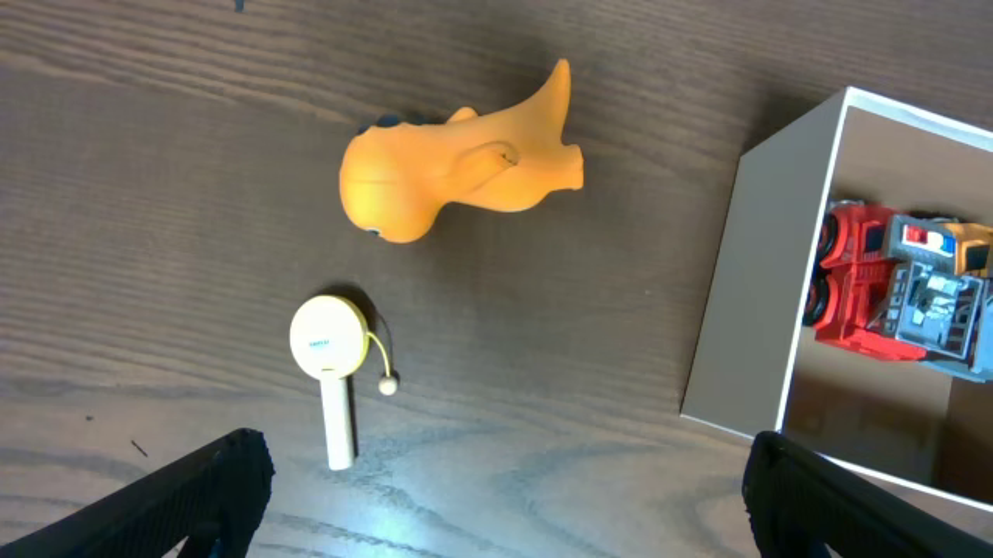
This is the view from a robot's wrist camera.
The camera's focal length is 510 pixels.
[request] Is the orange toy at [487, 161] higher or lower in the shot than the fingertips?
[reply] higher
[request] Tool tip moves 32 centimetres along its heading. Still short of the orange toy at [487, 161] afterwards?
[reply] nope
